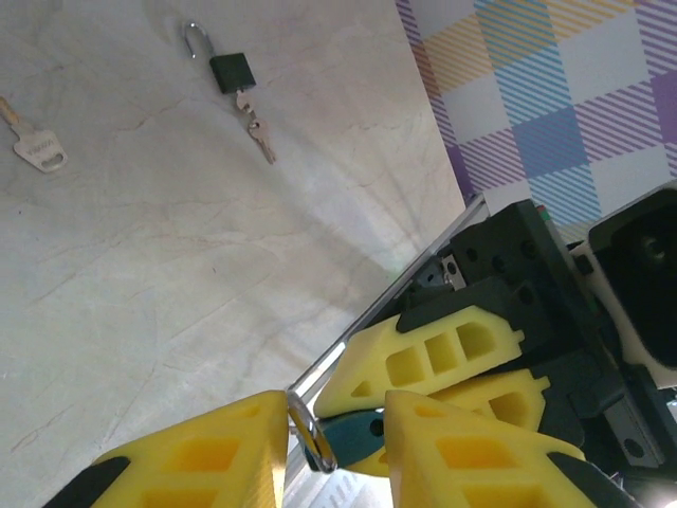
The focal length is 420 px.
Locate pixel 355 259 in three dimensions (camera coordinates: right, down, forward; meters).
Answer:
(0.025, 0.005, 0.440)

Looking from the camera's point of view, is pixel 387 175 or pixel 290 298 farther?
pixel 387 175

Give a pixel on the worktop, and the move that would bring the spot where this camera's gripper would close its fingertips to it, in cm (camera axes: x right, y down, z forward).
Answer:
(159, 265), offset (-12.1, -2.8, 19.3)

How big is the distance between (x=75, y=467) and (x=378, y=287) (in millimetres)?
312

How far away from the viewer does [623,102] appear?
0.551m

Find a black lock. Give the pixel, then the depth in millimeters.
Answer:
[232, 72], 341 millimeters

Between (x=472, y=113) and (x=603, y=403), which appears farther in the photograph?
(x=472, y=113)

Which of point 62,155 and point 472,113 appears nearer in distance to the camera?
point 62,155

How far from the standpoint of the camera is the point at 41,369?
0.229 meters

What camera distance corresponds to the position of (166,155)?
301 mm

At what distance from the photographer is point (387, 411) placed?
0.088 meters

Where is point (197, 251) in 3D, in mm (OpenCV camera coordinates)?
(-101, -3, 309)

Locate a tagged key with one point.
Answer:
[38, 150]

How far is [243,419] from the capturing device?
0.076 m

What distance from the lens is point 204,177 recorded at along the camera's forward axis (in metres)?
0.322

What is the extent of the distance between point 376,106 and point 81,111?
0.340 metres

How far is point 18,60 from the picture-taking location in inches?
9.50

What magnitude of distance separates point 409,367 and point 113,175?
0.778ft

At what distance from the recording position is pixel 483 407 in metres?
0.123

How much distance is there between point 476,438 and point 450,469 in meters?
0.013
